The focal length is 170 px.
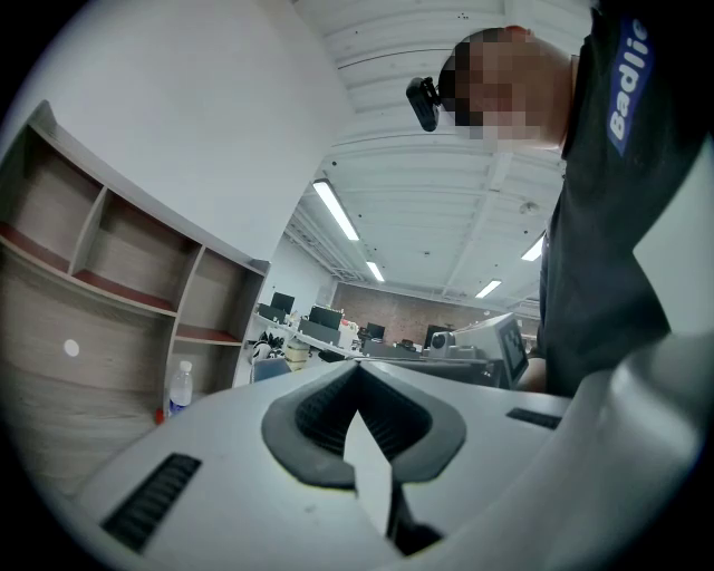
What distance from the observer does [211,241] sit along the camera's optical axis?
46.3 cm

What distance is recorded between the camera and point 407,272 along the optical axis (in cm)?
414.5

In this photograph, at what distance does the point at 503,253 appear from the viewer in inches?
87.81

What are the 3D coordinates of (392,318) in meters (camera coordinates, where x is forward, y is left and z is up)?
(4.391, -0.944, -0.911)

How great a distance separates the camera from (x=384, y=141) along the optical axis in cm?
133.8

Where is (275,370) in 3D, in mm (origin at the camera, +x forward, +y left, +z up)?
(910, 502, -533)

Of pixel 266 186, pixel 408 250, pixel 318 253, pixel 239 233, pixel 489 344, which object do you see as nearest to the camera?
pixel 489 344

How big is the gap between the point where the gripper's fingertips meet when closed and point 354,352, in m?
2.416

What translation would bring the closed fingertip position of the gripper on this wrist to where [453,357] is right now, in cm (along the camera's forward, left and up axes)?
(4.2, -9.1, -2.2)

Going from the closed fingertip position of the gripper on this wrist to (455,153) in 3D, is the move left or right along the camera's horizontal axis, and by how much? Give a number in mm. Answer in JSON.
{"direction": "right", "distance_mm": 923}

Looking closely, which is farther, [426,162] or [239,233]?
[426,162]

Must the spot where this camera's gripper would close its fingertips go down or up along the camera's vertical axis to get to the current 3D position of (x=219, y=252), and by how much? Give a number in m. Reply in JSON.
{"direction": "up", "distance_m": 0.147}

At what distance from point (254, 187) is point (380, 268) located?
3.821m

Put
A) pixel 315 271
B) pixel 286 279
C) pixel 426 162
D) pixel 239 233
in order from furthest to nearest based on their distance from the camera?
pixel 315 271, pixel 286 279, pixel 426 162, pixel 239 233

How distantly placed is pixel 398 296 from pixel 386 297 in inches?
13.26

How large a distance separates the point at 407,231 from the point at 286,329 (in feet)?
8.627

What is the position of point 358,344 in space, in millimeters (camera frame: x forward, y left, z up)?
(2595, -31, -954)

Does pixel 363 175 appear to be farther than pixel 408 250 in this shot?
No

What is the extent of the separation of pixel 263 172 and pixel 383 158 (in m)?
1.454

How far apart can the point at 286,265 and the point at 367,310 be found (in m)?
2.411

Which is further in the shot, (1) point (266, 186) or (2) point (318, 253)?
(2) point (318, 253)

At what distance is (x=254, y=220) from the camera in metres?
0.615

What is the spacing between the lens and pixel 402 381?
0.071 m

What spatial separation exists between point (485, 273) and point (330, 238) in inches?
132.74

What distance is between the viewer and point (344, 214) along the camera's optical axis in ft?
6.643

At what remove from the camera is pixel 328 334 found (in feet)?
8.276

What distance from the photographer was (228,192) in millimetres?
480
